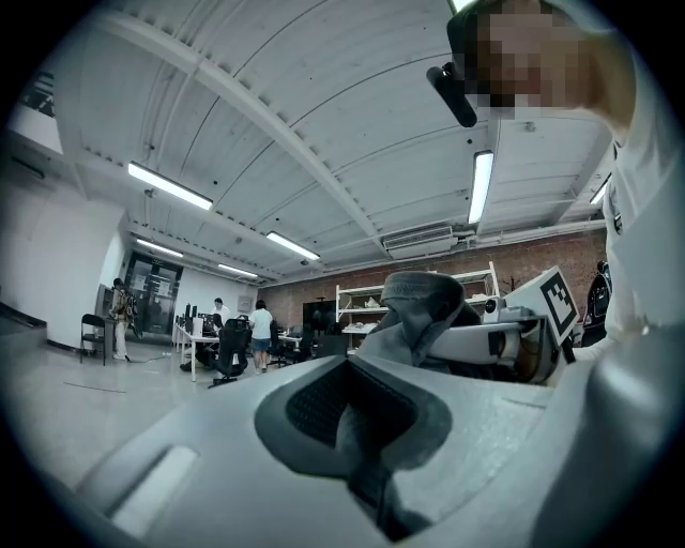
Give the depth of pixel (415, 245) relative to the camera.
3.01 metres
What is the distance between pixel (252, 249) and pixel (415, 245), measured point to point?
3.97 metres
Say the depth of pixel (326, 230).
3.15 metres
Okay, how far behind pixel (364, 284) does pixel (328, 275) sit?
0.68 metres
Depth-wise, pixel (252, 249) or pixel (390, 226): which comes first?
Pixel (390, 226)
